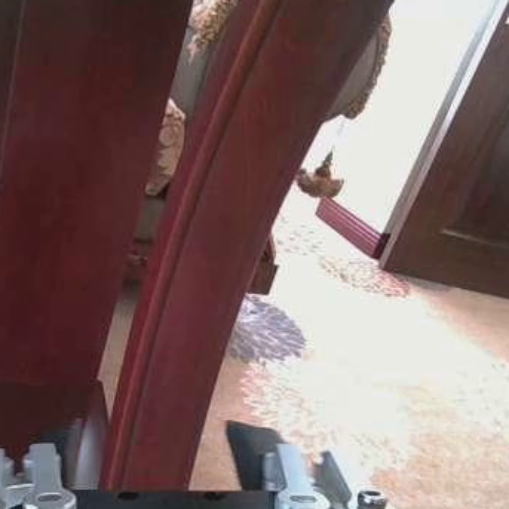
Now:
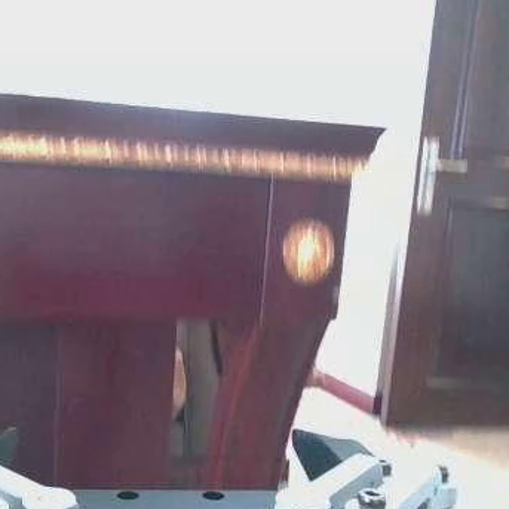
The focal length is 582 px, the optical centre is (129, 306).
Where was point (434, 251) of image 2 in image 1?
[506, 81]
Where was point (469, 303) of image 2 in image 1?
out of view
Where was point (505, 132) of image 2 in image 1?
out of view
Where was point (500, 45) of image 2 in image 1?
out of view
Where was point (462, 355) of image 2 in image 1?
[490, 211]
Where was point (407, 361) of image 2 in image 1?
[429, 205]
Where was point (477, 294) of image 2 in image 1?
out of view
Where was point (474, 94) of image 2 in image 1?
out of view
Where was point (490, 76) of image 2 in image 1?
out of view
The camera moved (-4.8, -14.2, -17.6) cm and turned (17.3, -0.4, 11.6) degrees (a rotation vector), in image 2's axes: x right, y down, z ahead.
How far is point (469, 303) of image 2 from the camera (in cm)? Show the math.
Match in image 1: out of view, so can't triangulate
Estimated depth ≈ 196.0 cm
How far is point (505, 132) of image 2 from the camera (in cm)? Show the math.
Match in image 1: out of view, so can't triangulate
Estimated depth ≈ 182.9 cm
